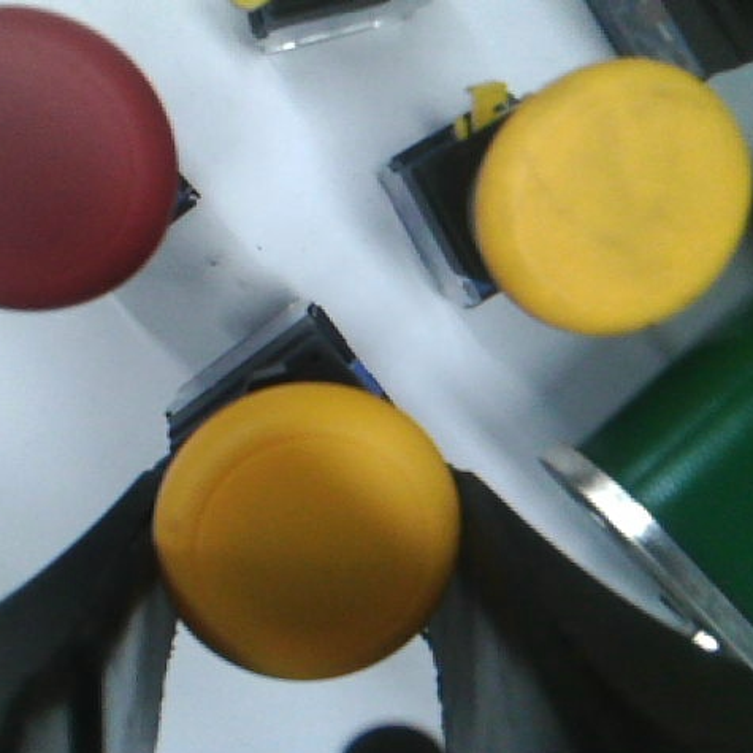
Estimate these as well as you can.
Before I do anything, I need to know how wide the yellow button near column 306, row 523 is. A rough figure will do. About 40 millimeters.
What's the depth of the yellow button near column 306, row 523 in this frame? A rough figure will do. About 100 millimeters.
